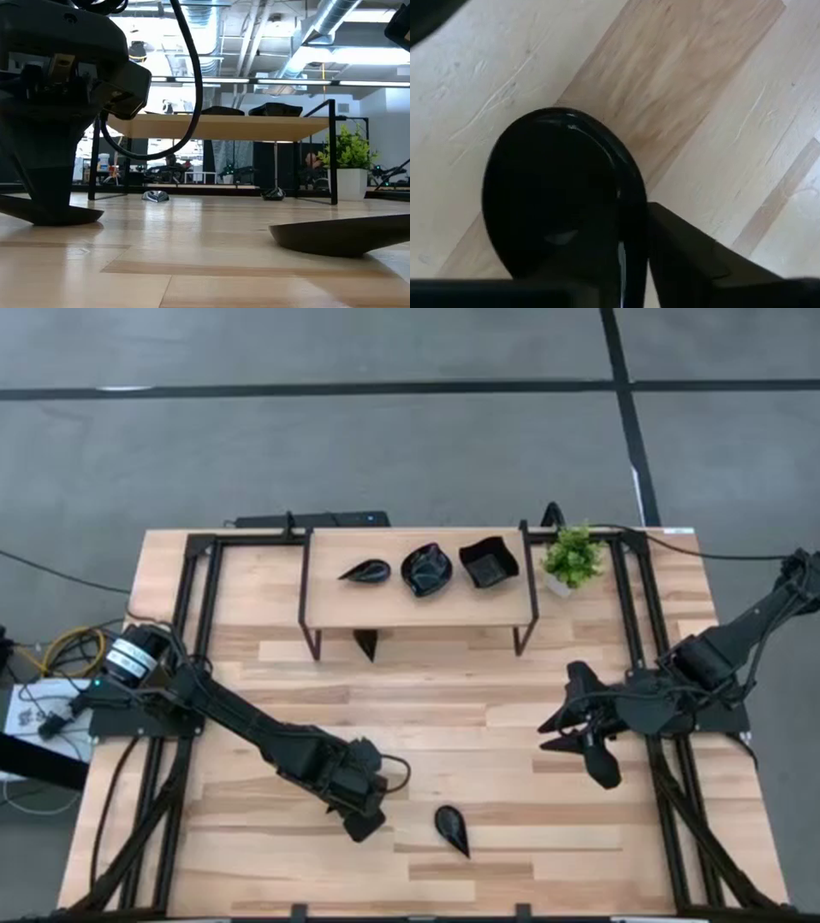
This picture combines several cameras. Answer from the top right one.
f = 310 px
Prompt: camera to the glossy black rounded mini plate @ x=553, y=184 distance pls
Give it in centimeters.
Response: 10.5 cm

Prompt: How far does point x=444, y=14 lie from the point of view of this shot? Give it in centimeters.
Response: 8.9 cm

Prompt: Could you tell me how far apart the glossy black rounded mini plate @ x=553, y=184 and point x=640, y=245 really are? Give it in centimeters.
Response: 3.6 cm

